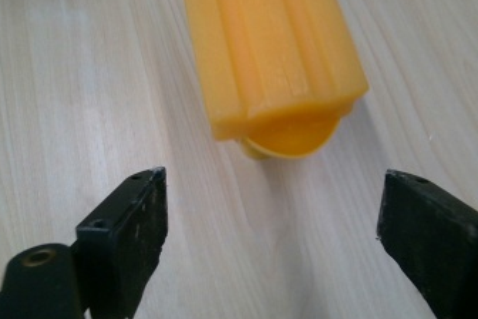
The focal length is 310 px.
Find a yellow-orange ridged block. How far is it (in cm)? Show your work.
Location: (283, 81)
Opposite edges: (201, 82), (356, 54)
Size in pixels = √((356 - 201)² + (82 - 54)²) = 158 px
Real size ≈ 7.0 cm
Depth = focal length · real size / size in pixels = 310 · 7.0 / 158 = 13.7 cm
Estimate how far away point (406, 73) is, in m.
0.231
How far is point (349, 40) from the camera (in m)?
0.140
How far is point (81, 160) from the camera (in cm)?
21.5
